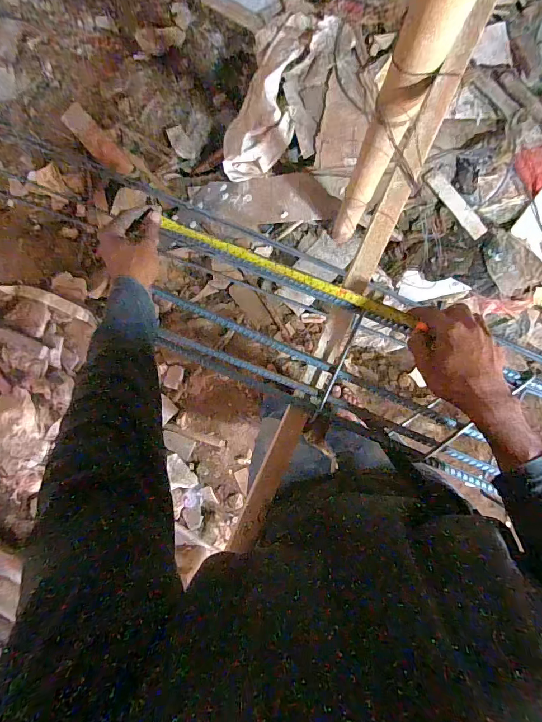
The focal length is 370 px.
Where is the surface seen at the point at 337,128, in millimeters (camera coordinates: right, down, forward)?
(221, -771, 1221)

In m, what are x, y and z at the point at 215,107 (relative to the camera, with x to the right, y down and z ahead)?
(-0.219, -1.000, 1.434)

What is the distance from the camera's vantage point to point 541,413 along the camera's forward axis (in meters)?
1.272

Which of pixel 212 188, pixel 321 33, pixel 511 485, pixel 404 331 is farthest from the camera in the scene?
pixel 212 188

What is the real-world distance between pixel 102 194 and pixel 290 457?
143.2cm

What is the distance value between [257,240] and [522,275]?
2.991 feet

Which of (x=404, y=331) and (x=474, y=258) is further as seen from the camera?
(x=474, y=258)

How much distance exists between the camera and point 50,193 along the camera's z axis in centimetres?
149.3

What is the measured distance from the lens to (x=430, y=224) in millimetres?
1227

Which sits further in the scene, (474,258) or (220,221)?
(220,221)

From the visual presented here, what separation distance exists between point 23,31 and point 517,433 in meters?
2.151

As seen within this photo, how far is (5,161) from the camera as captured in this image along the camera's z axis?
57.05 inches

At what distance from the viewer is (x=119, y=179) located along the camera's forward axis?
144.6 cm

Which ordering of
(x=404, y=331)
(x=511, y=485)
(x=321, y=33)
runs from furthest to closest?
(x=321, y=33) > (x=404, y=331) > (x=511, y=485)

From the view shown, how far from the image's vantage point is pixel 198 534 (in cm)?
137.4

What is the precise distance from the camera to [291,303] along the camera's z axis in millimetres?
540

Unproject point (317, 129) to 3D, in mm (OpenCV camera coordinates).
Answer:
(156, -775, 1227)

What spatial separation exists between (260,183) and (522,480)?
4.144 feet

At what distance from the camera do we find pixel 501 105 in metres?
1.169

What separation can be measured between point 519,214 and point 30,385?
6.074 feet

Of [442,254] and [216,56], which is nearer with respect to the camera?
[442,254]

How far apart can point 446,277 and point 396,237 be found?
0.215 m

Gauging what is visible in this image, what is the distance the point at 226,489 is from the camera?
137.6 cm
